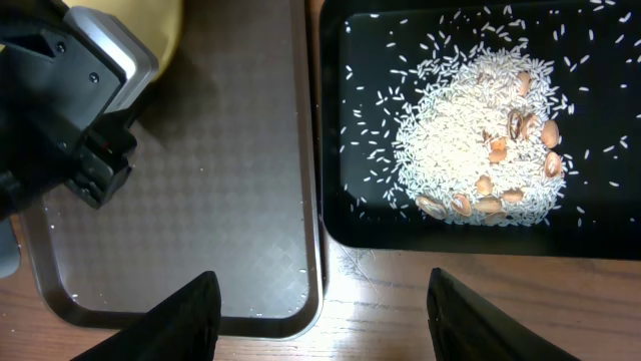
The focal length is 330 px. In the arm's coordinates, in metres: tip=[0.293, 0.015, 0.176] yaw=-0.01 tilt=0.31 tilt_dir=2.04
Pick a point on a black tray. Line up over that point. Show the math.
Black tray: at (604, 120)
Spot straight below the gripper: (350, 186)
Gap right in the image ≈ 0.185 m
Gap up in the image ≈ 0.056 m
Image right, in the arm's axes = (cos(yaw), sin(yaw)) = (cos(-0.01), sin(-0.01)) = (1.000, -0.010)
Image up, in the arm's axes = (-sin(yaw), cos(yaw)) = (0.010, 1.000)
Move = gap right · image right + gap up · image up = 0.185 · (1.000, -0.010) + 0.056 · (0.010, 1.000) = (0.186, 0.054) m
Goal = tip + move = (0.293, 0.015) + (0.186, 0.054) = (0.479, 0.069) m
Distance to move = √(0.186² + 0.054²) = 0.194 m
Lined up to begin with (within 0.02 m)? 0.194 ≥ 0.02, so no
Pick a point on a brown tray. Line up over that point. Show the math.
Brown tray: at (212, 207)
Spot straight below the gripper: (350, 186)
Gap right in the image ≈ -0.126 m
Gap up in the image ≈ -0.024 m
Image right, in the arm's axes = (cos(yaw), sin(yaw)) = (cos(-0.01), sin(-0.01)) = (1.000, -0.010)
Image up, in the arm's axes = (-sin(yaw), cos(yaw)) = (0.010, 1.000)
Move = gap right · image right + gap up · image up = -0.126 · (1.000, -0.010) + (-0.024) · (0.010, 1.000) = (-0.126, -0.023) m
Goal = tip + move = (0.293, 0.015) + (-0.126, -0.023) = (0.167, -0.008) m
Distance to move = √((-0.126)² + (-0.023)²) = 0.128 m
Lined up to begin with (within 0.02 m)? 0.128 ≥ 0.02, so no
